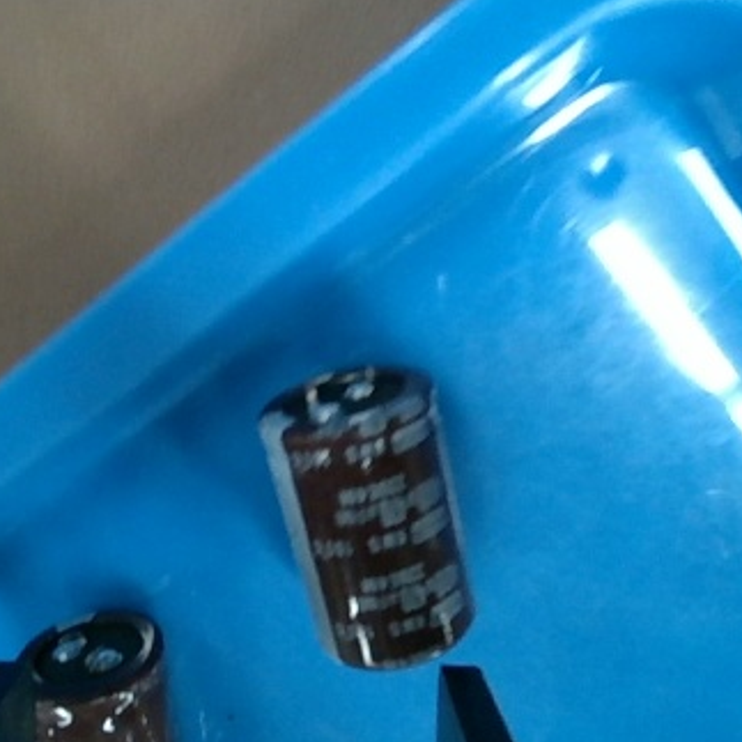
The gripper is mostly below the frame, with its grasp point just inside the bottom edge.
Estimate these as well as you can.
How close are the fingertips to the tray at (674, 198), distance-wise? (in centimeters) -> The separation between the fingertips and the tray at (674, 198) measures 12.2 cm.
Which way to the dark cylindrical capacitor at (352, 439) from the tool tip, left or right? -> Compared with the jaws, the dark cylindrical capacitor at (352, 439) is off to the right.
